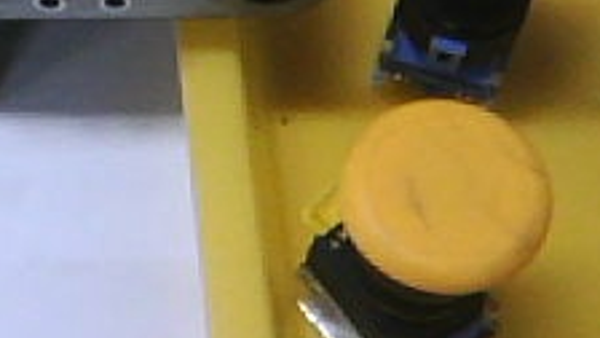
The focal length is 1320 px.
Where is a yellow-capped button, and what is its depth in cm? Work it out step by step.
Location: (443, 186)
Edge pixels: (341, 197), (550, 197)
Size in pixels = 550 - 341 = 209 px
Real size ≈ 3.7 cm
Distance from the camera = focal length · real size / size in pixels = 1320 · 3.7 / 209 = 23.4 cm
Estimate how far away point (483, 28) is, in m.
0.298
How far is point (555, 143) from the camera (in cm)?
32.5
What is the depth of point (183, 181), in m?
0.325
